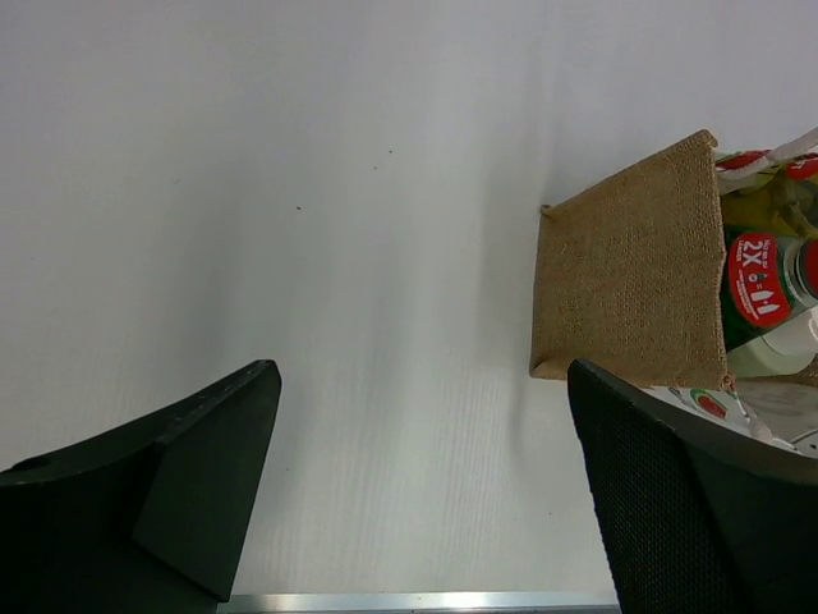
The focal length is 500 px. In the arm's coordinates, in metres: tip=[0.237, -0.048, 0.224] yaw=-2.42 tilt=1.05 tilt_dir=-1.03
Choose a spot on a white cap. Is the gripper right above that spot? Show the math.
White cap: at (794, 338)
Spot straight below the gripper: (332, 379)
Error right in the image: about 0.242 m
Error up in the image: about 0.021 m
Image right, in the arm's axes = (cos(yaw), sin(yaw)) = (cos(-2.42), sin(-2.42)) = (-0.751, -0.661)
Image up, in the arm's axes = (-sin(yaw), cos(yaw)) = (0.661, -0.751)
Move = error right * image right + error up * image up = 0.242 * (-0.751, -0.661) + 0.021 * (0.661, -0.751) = (-0.168, -0.176) m
New position = tip + move = (0.237, -0.048) + (-0.168, -0.176) = (0.069, -0.224) m
Length of the move = sqrt((-0.168)^2 + (-0.176)^2) = 0.243 m
Lined up (within 0.02 m)? 0.243 >= 0.02, so no
